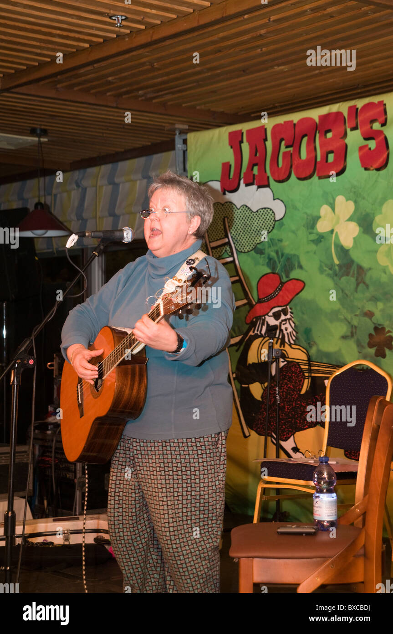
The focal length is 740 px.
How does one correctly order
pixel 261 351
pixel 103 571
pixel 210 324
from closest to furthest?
1. pixel 210 324
2. pixel 103 571
3. pixel 261 351

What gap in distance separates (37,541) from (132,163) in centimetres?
375

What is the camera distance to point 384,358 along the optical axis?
4348mm

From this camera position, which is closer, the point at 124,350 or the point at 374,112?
the point at 124,350

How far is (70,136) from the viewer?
6.29 metres

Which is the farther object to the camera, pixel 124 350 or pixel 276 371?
pixel 276 371

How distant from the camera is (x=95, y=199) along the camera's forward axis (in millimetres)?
6668

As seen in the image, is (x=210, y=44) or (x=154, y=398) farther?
(x=210, y=44)

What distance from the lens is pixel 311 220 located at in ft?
15.3

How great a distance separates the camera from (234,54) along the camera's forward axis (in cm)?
447

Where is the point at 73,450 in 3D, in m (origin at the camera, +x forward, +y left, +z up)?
(2.70, 0.45, -0.49)

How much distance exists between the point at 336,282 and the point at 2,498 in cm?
245

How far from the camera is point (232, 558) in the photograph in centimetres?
430

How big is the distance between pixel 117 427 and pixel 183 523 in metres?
0.38

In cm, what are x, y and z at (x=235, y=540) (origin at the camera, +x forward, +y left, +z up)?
(241, -13, -73)

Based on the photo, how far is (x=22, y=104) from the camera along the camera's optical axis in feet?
17.7

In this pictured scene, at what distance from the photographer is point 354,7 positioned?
3.82 m

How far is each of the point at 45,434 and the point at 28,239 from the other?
71.4 inches

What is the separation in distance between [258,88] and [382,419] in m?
3.36

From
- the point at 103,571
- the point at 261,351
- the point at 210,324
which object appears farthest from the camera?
the point at 261,351

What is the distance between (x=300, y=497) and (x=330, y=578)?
2.11 metres

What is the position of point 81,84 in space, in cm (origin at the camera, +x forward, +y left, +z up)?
(502, 78, 157)

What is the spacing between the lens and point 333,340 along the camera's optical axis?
4.57m
